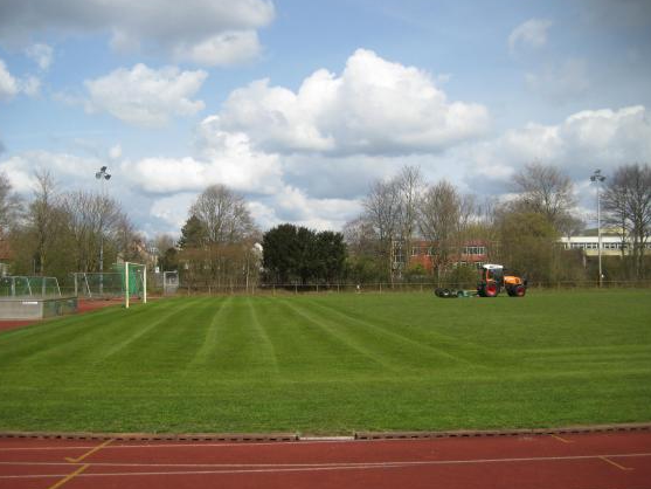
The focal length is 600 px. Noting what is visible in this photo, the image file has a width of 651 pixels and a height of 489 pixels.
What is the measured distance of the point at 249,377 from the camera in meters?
14.3

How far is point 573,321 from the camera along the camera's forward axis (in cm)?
2653

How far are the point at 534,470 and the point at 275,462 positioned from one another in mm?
3402

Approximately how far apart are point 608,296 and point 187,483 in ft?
160

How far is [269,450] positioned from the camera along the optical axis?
28.0ft

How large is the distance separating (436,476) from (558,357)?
1056 cm

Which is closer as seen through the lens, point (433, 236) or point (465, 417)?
point (465, 417)

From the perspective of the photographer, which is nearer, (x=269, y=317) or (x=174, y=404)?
(x=174, y=404)

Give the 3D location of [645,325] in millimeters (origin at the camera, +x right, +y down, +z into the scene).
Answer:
(12885, 3273, 24027)

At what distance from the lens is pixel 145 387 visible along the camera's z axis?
12991 mm

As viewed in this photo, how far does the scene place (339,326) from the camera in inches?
1006

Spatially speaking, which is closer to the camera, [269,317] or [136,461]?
[136,461]

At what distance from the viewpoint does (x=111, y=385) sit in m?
13.3

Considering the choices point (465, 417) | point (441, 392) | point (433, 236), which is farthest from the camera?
point (433, 236)

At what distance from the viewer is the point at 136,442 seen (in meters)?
8.91

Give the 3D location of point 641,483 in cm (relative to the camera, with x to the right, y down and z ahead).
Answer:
(385, 292, 726)

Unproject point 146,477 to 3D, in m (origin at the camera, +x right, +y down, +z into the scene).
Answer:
(-2.24, 2.92, 7.41)

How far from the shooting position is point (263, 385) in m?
13.3

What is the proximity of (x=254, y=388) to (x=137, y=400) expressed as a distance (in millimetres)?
2468

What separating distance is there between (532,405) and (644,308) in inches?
1047

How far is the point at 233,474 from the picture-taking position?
7.58 metres

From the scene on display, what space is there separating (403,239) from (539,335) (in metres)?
57.5

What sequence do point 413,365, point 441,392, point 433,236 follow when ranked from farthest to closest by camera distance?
point 433,236 → point 413,365 → point 441,392
